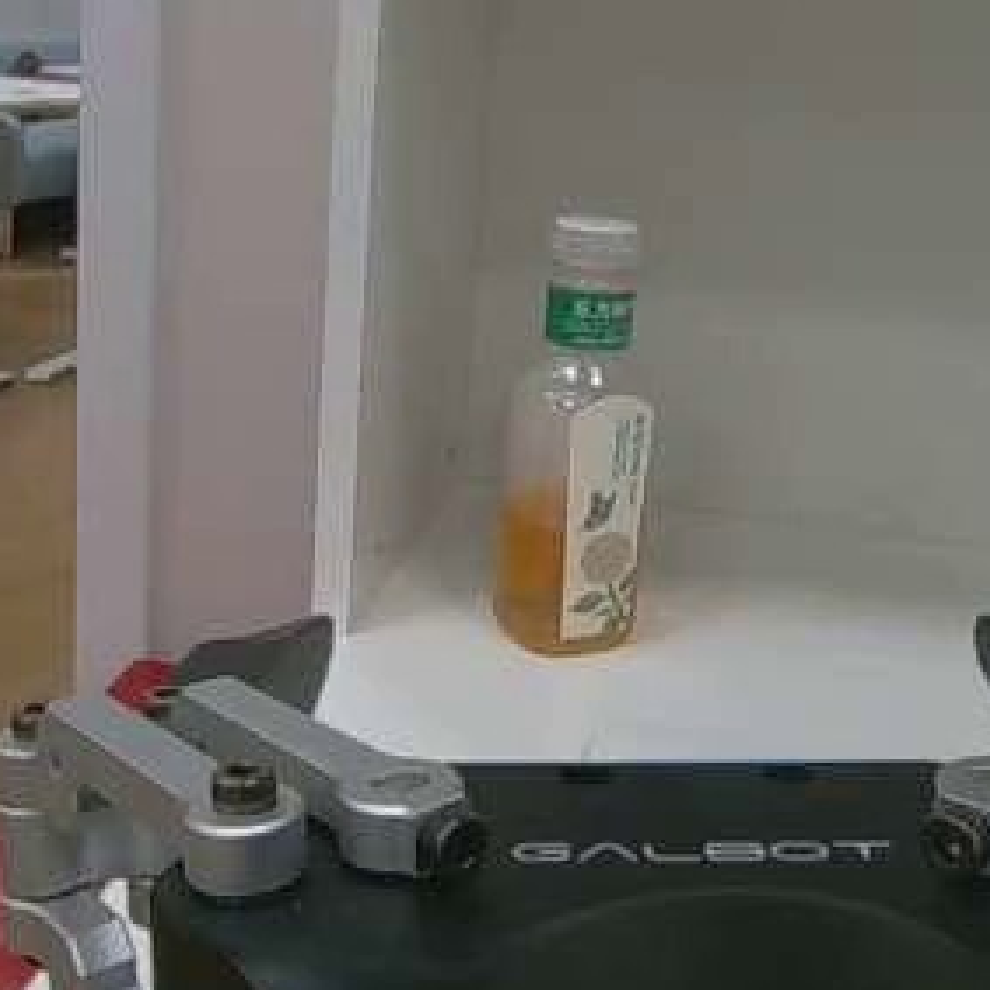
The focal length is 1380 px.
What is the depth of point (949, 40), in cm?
78.6
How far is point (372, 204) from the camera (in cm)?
60.7
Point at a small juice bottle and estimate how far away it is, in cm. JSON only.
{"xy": [575, 446], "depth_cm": 62.4}
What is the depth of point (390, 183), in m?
0.637
